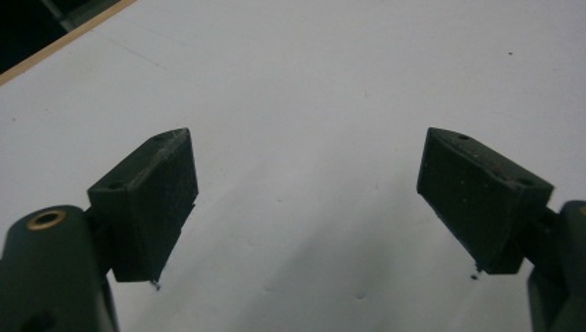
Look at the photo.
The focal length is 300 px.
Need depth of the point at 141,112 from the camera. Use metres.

The scene depth at the point at 141,112 is 0.215 m.

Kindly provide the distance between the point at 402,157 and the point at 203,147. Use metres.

Taking depth into account, the point at 402,157 and the point at 203,147 are 0.111 m apart.

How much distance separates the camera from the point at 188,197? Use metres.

The camera sees the point at 188,197 at a depth of 0.099 m.

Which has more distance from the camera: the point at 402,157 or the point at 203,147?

Ranking the point at 203,147 and the point at 402,157 by depth, the farther comes out as the point at 203,147.

